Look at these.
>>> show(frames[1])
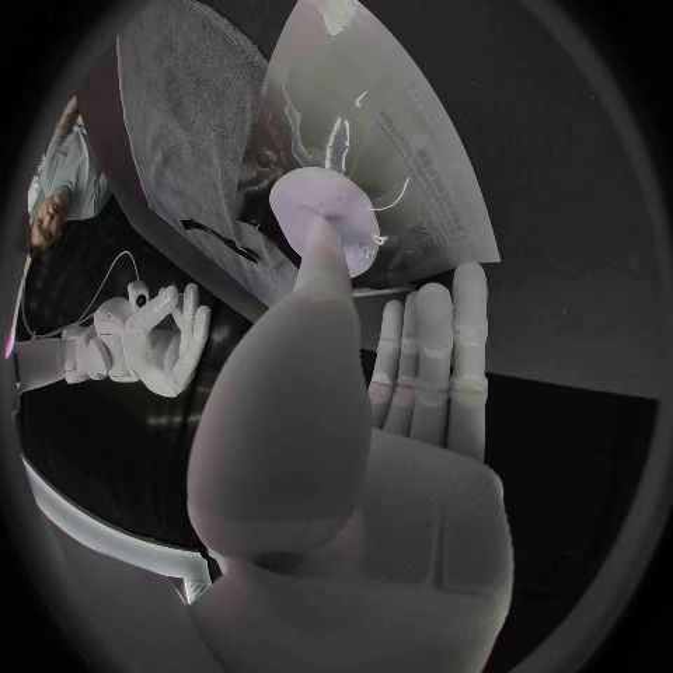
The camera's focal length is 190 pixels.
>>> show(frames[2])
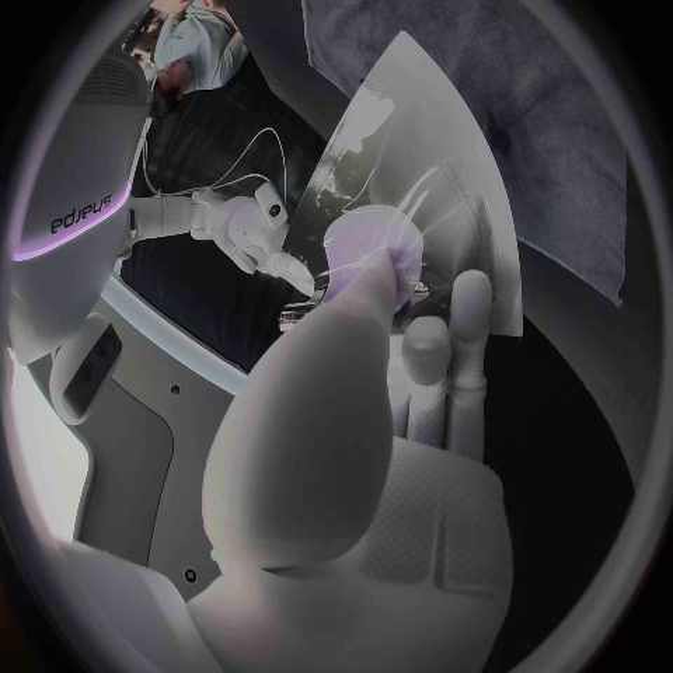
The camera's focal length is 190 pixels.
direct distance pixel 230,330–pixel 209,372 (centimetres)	37
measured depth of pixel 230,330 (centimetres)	145
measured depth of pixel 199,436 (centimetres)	115
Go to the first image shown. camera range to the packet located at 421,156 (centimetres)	6
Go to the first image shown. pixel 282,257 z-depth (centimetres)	19
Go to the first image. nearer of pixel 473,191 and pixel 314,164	pixel 473,191
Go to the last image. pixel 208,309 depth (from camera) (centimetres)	135
